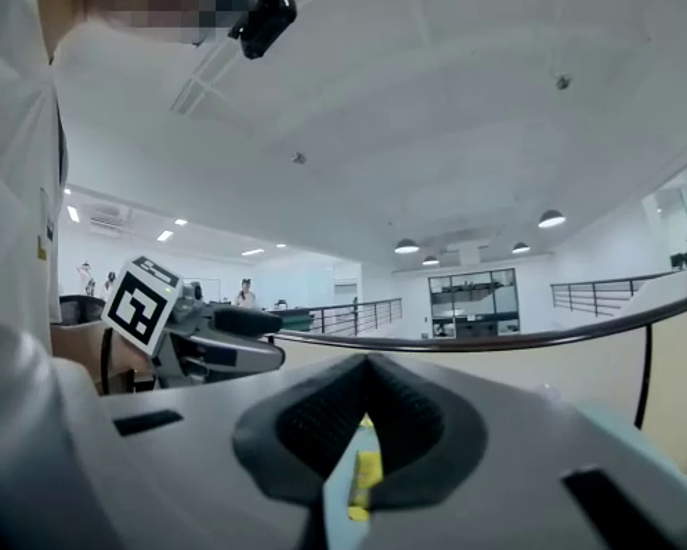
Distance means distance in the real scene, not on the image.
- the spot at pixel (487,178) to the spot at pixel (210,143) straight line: 512 cm
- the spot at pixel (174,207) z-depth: 225 cm
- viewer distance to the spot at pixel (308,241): 421 cm
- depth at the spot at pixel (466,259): 591 cm
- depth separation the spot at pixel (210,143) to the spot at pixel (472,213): 258 cm
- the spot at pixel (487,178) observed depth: 353 cm
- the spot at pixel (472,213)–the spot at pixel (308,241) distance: 441 cm
